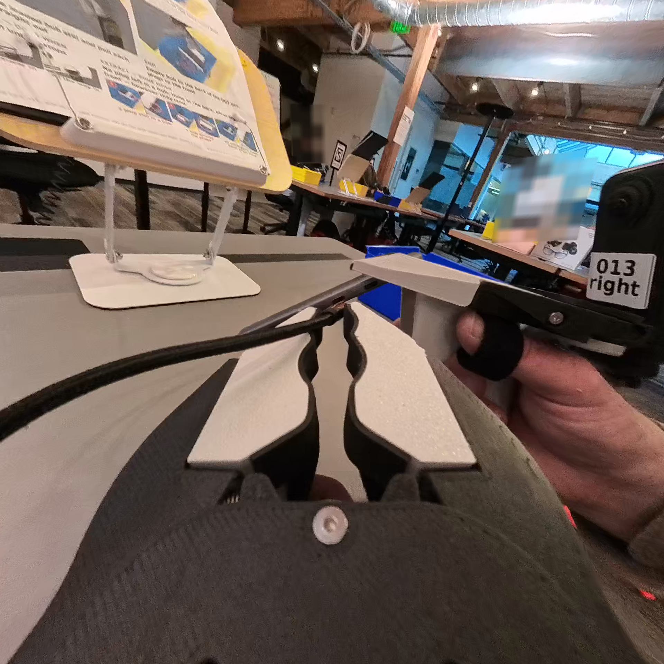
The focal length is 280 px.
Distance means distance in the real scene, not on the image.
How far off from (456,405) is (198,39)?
0.552 m

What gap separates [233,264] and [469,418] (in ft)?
1.782

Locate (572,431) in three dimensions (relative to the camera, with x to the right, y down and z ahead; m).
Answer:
(0.125, 0.052, 0.145)

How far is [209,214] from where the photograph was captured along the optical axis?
3.538m

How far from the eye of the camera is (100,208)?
8.833 ft

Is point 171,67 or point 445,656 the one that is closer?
point 445,656

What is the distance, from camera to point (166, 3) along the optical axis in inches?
13.96

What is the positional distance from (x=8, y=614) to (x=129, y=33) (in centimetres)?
50.7

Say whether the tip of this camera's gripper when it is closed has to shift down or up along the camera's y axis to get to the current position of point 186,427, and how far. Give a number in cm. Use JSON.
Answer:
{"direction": "down", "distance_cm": 3.5}

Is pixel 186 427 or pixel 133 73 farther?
pixel 133 73

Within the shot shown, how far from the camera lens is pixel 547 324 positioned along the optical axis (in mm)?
133

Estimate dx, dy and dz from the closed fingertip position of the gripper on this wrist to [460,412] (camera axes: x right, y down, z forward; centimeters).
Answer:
(3.4, 3.2, -6.9)

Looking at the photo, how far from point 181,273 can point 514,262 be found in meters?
1.729

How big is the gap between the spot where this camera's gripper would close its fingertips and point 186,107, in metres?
0.383

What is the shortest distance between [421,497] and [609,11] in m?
4.362

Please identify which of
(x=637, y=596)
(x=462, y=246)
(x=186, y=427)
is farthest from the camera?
(x=462, y=246)

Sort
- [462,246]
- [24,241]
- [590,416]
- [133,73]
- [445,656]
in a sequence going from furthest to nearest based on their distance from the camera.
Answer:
[462,246]
[24,241]
[133,73]
[590,416]
[445,656]

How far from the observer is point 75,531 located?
0.153 m

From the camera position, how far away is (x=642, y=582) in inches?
6.76

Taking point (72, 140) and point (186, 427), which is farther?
point (72, 140)

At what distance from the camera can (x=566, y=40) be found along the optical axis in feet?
9.853

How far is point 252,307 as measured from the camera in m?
0.415

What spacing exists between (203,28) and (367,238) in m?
3.421

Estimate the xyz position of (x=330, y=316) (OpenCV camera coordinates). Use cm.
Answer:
(-0.1, -0.7, 11.7)

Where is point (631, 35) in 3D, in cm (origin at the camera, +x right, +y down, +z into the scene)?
(293.6, -291.2, 273.3)

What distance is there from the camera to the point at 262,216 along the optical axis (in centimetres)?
430.3

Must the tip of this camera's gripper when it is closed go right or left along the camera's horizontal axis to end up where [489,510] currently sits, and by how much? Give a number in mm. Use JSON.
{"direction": "right", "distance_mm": 30}
